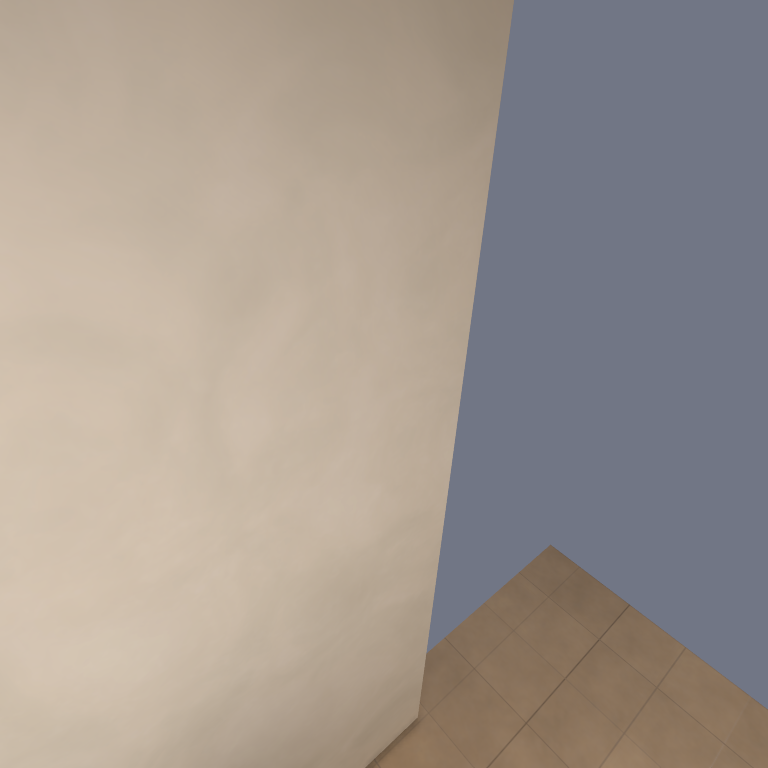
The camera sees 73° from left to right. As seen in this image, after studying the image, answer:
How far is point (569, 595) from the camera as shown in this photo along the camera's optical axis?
2799 mm

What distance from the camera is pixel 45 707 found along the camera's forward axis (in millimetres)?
870

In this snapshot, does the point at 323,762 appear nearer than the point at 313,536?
No

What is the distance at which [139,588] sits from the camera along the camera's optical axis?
88.6cm

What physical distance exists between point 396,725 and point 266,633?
1297 mm

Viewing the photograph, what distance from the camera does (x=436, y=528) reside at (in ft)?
5.057

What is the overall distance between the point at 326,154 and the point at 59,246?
370 mm

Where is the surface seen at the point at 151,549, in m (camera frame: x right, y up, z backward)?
(-0.389, -0.277, -0.864)

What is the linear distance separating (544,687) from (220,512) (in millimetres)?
2155

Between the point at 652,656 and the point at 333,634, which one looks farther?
the point at 652,656

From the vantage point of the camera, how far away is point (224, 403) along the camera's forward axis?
2.711ft

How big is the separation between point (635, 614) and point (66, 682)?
2.710m

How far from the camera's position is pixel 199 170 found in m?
0.641

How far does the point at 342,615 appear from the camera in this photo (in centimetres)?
140.5

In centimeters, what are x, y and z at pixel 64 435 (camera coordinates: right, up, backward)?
(-42.1, -6.8, -68.1)

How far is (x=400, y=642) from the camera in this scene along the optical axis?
1.761 m

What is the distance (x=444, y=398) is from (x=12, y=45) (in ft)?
3.192

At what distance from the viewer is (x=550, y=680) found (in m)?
2.430

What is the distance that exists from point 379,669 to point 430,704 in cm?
78.7

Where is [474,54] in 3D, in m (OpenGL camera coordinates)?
(0.146, 0.533, -0.836)

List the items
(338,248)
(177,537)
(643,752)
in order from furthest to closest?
(643,752)
(177,537)
(338,248)

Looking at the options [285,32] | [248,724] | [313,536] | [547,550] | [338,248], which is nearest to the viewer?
[285,32]
